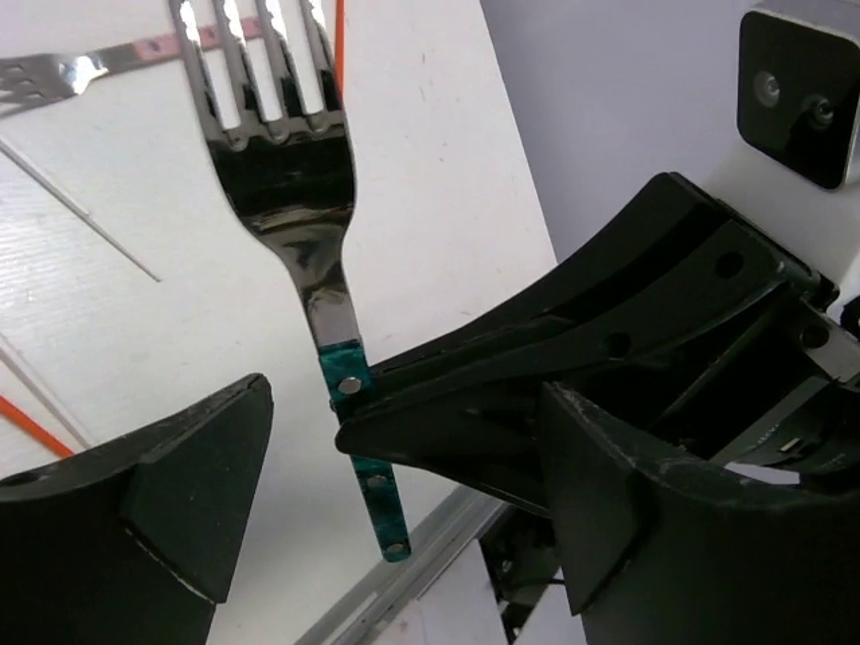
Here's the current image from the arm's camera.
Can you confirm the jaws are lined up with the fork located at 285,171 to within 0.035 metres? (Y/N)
N
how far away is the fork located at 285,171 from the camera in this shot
0.095 metres
